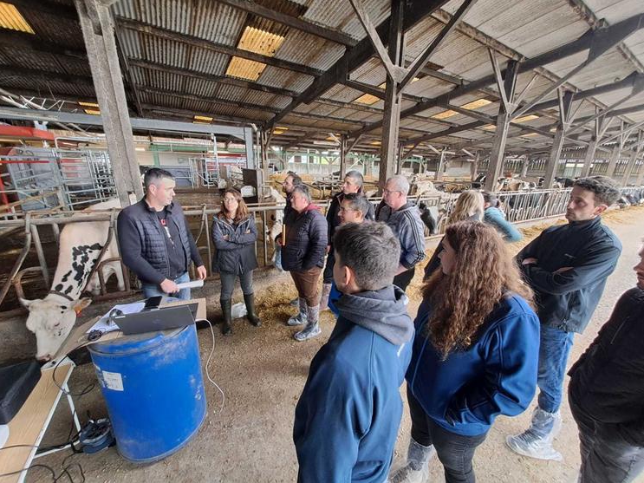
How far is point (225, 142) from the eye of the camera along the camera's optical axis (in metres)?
18.2

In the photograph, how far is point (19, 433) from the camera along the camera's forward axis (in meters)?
1.31

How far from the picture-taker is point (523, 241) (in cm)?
703

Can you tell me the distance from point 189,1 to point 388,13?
334cm

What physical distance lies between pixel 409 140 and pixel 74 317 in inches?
737

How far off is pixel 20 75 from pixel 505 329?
10520 mm

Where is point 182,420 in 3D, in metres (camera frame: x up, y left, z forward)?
(-1.30, 1.01, 1.81)

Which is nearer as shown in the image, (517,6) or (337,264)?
(337,264)

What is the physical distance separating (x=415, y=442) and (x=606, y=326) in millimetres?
1233

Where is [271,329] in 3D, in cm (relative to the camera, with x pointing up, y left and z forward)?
(-115, 65, 326)

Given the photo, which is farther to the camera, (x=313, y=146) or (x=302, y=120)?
(x=313, y=146)

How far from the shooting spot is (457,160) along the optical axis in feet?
117

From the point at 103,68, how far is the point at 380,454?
431cm

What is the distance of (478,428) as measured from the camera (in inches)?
47.3

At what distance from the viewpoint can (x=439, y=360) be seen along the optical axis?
121cm

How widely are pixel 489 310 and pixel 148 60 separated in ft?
27.1

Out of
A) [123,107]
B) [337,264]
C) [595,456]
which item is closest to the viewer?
[337,264]

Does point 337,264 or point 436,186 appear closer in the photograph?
point 337,264

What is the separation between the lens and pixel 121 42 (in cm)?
499

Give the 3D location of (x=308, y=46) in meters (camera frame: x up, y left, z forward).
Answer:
(4.21, 0.28, 5.40)

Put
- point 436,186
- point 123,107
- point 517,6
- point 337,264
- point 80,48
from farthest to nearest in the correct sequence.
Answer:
1. point 436,186
2. point 80,48
3. point 517,6
4. point 123,107
5. point 337,264

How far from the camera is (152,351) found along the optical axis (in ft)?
4.95

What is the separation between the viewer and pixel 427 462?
1655mm
